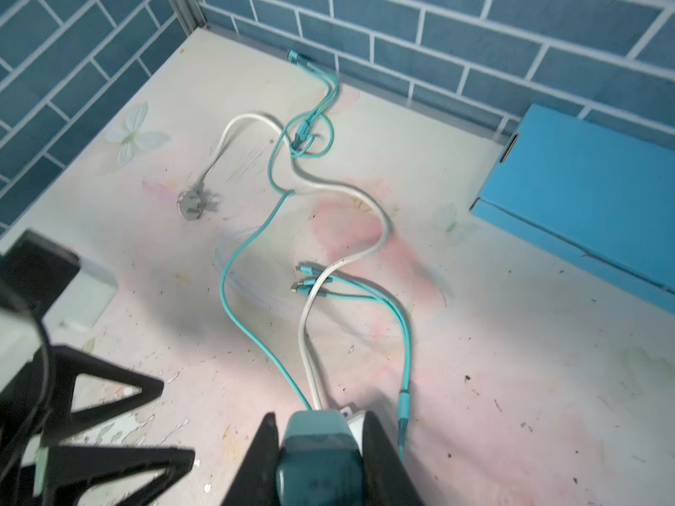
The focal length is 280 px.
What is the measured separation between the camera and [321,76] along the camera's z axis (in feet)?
1.380

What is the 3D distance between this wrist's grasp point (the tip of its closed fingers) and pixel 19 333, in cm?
14.6

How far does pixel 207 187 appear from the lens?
0.375 metres

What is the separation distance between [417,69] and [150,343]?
0.449 meters

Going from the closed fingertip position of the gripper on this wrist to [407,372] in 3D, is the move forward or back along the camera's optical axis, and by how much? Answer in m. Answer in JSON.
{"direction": "forward", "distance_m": 0.178}

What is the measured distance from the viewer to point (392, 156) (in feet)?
1.193

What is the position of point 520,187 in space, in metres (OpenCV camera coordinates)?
(0.180, -0.060, 0.301)

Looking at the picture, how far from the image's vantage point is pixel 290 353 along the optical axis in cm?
29.0

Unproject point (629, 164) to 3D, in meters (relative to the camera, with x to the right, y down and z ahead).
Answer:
(0.279, -0.079, 0.300)

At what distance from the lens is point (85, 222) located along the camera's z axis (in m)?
0.373

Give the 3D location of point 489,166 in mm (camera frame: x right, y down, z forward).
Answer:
(173, -92, 346)

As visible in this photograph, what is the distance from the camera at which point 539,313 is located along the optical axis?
0.938 ft

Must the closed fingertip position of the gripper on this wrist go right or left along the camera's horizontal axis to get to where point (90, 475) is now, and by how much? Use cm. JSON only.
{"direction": "left", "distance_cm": 10.7}

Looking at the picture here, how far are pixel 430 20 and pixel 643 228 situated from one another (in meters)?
0.279

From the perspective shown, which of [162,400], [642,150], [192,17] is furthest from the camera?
[192,17]

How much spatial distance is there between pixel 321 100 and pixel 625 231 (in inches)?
13.83

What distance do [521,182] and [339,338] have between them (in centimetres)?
23.4

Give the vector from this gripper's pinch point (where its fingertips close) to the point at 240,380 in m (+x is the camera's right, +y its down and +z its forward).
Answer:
(-0.093, 0.070, 0.190)

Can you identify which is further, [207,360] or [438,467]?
[207,360]

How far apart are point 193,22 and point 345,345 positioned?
594 mm

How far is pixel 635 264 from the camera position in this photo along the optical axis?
0.267 metres

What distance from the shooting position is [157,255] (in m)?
0.344

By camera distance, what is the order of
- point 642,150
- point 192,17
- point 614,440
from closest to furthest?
point 614,440, point 642,150, point 192,17

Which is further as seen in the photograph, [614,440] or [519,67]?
[519,67]

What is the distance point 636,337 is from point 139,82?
2.474 ft

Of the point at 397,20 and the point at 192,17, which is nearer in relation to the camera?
the point at 397,20

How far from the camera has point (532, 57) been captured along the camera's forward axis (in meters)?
0.305
